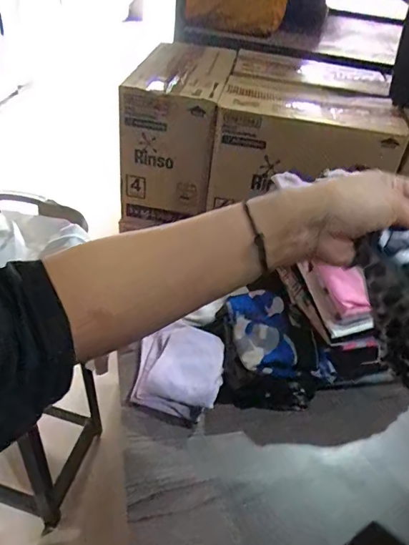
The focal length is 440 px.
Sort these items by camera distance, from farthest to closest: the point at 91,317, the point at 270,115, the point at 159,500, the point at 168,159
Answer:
the point at 168,159 → the point at 270,115 → the point at 159,500 → the point at 91,317

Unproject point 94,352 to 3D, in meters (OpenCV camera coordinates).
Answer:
(-0.081, 0.059, 0.323)

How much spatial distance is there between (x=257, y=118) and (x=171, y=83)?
0.256m

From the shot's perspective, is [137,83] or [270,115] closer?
[270,115]

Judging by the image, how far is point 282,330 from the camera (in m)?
0.697

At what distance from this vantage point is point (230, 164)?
3.210ft

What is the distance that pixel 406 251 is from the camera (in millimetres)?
295

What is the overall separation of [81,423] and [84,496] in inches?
8.04

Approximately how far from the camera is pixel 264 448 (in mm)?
643

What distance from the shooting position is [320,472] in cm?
62.6

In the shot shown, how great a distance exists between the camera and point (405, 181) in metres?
0.340

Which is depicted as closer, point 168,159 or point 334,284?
point 334,284

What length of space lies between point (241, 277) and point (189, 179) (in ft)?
2.592

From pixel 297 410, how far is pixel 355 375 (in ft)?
0.397

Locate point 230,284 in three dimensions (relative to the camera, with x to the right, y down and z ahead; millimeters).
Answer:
(19, 9, 327)

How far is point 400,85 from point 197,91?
0.456m

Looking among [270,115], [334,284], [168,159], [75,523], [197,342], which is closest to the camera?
[334,284]

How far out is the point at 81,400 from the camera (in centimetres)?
133.9

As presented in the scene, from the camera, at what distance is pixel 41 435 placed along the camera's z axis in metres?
1.314

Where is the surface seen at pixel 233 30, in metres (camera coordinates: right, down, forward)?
(0.087, -0.731, 1.324)

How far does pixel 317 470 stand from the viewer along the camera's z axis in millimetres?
628

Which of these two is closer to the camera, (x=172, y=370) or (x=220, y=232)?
(x=220, y=232)

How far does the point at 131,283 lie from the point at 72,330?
5.2 cm
